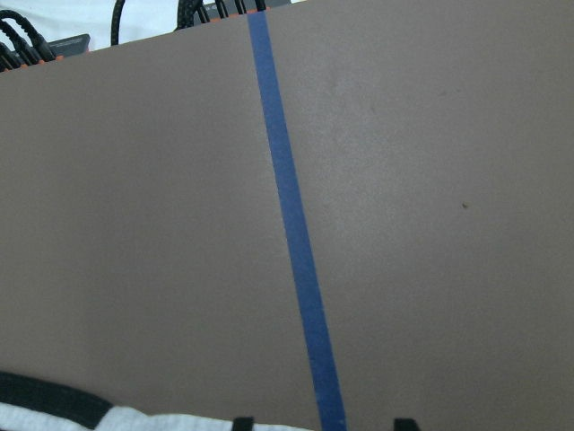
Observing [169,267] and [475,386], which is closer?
[475,386]

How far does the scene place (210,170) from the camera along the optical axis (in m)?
0.206

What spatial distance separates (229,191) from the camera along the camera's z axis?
0.201 m

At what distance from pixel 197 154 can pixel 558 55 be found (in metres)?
0.188

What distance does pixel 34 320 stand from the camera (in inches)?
7.45

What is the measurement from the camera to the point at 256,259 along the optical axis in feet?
0.617

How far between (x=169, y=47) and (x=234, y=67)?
1.67 inches

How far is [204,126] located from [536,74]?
0.168 m

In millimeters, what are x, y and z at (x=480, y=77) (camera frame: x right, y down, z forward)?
(96, -68, 208)

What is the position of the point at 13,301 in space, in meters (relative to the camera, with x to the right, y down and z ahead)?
(-0.128, 0.041, 0.193)

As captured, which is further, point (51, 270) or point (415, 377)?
point (51, 270)

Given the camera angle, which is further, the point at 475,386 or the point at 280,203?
the point at 280,203

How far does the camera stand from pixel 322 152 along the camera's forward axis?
203 mm

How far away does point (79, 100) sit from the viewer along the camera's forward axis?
22.9 cm

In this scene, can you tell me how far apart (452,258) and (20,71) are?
0.844 ft

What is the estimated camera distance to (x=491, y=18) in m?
0.219

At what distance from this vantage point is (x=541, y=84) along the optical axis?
20.3 cm

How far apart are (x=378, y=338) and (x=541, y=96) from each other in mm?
141

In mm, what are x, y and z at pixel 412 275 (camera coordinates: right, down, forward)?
(53, 26, 178)

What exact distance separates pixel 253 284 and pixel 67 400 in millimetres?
92

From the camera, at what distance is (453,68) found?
0.211 meters
